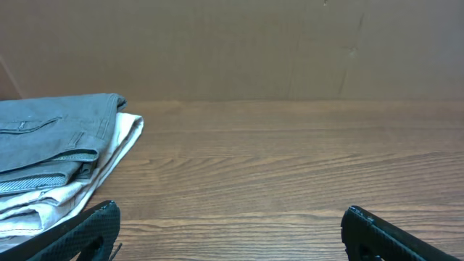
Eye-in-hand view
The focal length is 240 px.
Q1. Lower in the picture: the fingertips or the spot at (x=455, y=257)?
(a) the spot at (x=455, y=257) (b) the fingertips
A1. a

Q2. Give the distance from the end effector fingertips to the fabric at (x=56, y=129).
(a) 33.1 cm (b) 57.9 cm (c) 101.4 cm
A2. a

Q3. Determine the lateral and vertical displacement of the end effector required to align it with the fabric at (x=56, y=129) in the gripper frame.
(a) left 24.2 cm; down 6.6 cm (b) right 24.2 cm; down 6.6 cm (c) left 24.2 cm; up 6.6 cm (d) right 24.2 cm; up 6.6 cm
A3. a

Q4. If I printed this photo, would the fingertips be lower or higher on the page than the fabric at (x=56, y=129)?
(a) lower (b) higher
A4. a

